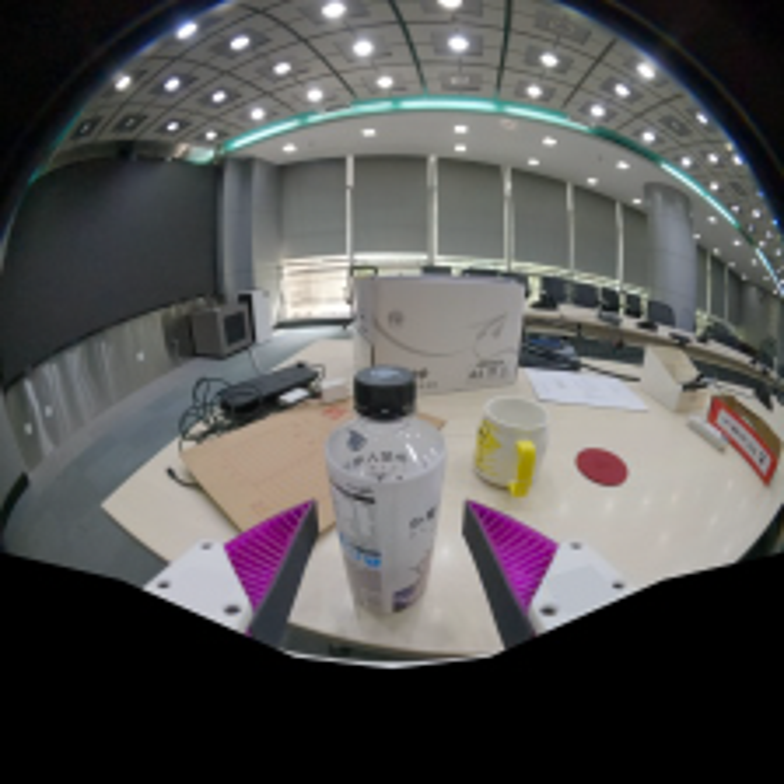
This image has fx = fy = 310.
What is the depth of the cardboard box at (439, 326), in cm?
58.1
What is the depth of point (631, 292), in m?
4.81
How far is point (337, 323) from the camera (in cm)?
495.4
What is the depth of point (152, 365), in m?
2.76
